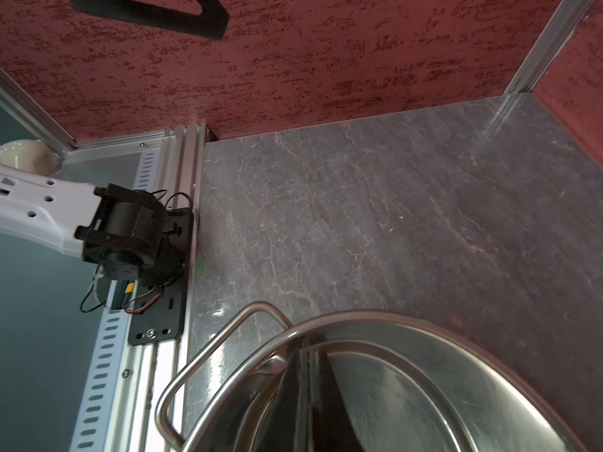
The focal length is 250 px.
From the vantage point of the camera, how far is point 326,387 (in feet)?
0.245

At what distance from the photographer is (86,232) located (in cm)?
24.8

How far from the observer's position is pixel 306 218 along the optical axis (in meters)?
0.425

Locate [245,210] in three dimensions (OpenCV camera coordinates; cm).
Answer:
(-9.6, -2.5, 44.1)

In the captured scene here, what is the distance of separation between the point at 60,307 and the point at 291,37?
0.544 metres

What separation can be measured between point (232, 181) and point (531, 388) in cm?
45.2

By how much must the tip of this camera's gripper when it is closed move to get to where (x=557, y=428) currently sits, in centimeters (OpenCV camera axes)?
(15.2, 6.4, 5.5)

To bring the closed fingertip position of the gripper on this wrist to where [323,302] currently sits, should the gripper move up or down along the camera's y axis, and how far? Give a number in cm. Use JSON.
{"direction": "down", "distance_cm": 5.1}

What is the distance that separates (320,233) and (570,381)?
1.138 feet

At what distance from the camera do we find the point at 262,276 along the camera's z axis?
0.383 m

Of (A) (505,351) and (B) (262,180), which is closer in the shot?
(A) (505,351)

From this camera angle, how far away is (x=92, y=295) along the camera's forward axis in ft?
1.266

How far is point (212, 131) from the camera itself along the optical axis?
0.575 metres

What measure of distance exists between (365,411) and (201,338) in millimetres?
223

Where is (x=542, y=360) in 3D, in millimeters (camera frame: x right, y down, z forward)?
(295, 153, 307)

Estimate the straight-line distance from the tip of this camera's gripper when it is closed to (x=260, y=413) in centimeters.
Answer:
25.6

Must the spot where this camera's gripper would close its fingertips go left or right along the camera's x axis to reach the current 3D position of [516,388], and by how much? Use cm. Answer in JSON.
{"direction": "right", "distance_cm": 13.6}

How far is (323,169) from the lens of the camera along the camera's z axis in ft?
1.549

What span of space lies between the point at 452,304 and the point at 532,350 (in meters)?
0.098

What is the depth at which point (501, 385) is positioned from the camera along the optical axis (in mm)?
171

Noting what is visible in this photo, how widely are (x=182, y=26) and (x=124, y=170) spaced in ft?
1.491

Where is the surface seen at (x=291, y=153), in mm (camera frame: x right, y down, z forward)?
(-19, -133, 497)

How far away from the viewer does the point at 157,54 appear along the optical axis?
0.435 m

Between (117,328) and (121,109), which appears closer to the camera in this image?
(117,328)

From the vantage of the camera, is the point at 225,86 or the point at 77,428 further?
the point at 225,86

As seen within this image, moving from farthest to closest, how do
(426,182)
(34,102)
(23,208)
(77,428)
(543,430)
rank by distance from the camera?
(34,102) > (426,182) > (77,428) > (23,208) > (543,430)

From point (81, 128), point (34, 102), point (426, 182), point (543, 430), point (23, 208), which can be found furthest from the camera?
point (81, 128)
